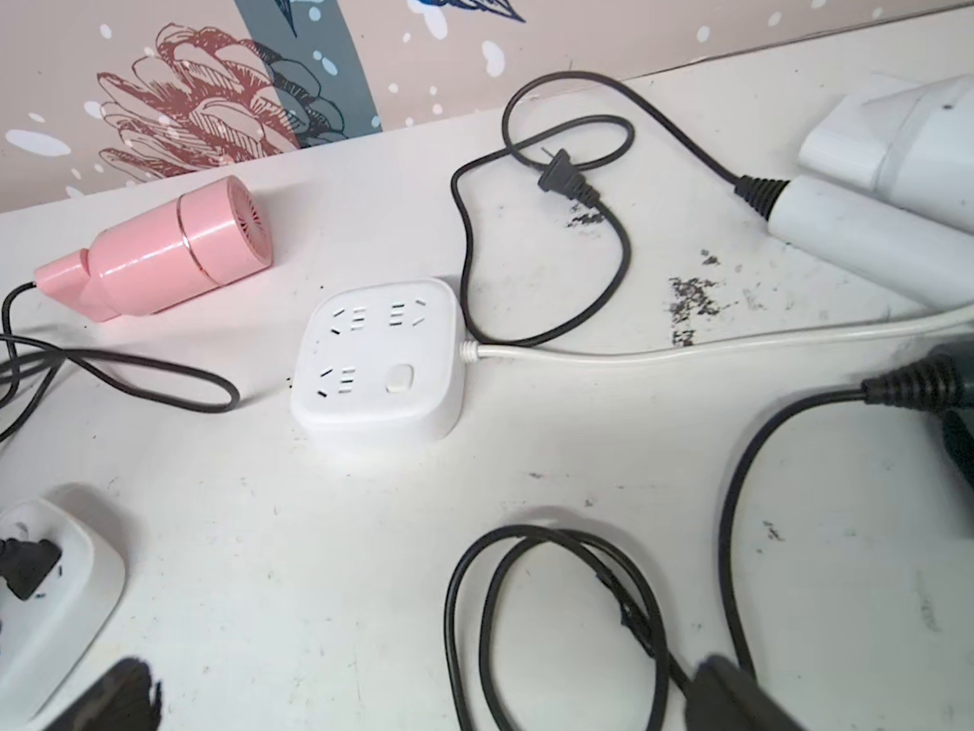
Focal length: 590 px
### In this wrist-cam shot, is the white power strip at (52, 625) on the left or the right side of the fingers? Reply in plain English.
Relative to the gripper, the white power strip at (52, 625) is on the left.

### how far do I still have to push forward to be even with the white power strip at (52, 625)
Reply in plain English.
Measured along the approach axis, the fingertips are short of the white power strip at (52, 625) by 5.7 in.

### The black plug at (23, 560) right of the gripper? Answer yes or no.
No.

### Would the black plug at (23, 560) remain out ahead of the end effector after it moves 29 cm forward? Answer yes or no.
No.

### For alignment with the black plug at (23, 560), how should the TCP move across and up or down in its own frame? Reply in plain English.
In the tool frame, pointing the fingers straight at the black plug at (23, 560) calls for a shift of 8.5 in left and 5.7 in down.

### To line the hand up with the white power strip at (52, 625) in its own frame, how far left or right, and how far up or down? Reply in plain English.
The alignment correction needed for the white power strip at (52, 625) in the gripper's frame is 7.5 in left and 6.4 in down.

